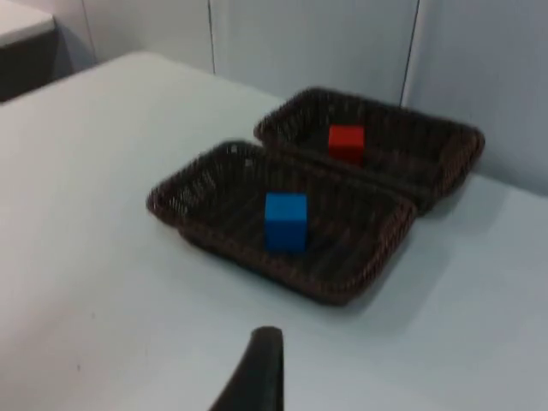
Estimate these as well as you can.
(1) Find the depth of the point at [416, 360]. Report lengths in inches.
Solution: 20.5 in or so.
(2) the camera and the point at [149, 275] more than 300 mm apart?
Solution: Yes.
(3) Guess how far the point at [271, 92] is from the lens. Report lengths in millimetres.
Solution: It's roughly 982 mm from the lens.
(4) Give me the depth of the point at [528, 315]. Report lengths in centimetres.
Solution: I'd estimate 56.4 cm.
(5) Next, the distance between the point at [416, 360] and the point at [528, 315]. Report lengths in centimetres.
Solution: About 14.4 cm apart.
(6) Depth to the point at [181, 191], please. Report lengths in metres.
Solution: Looks like 0.667 m.
